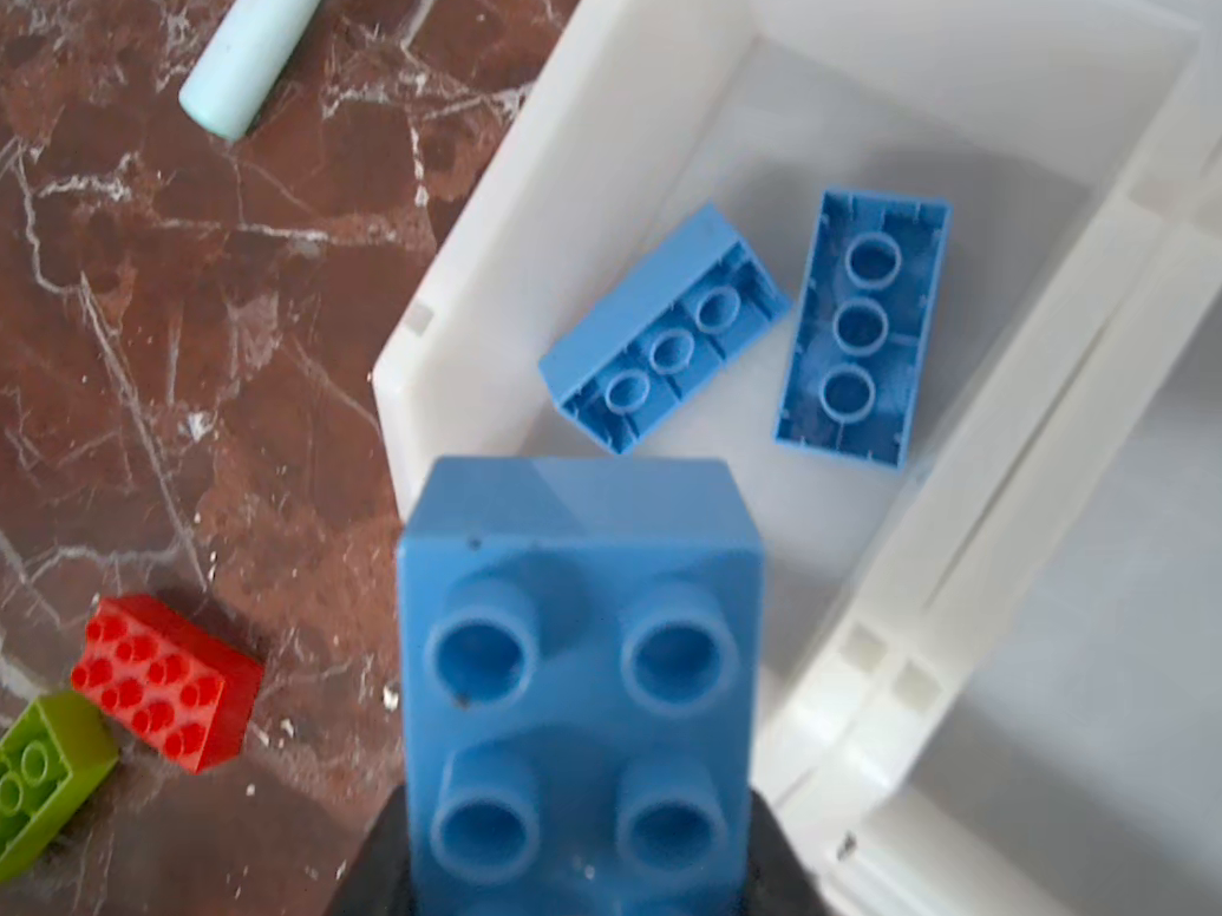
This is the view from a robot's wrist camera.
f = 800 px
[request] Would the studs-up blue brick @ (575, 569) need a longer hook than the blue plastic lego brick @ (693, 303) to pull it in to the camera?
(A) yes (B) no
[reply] B
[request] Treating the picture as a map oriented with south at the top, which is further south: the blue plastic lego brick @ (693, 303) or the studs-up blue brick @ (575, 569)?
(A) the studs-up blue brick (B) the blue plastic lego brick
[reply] B
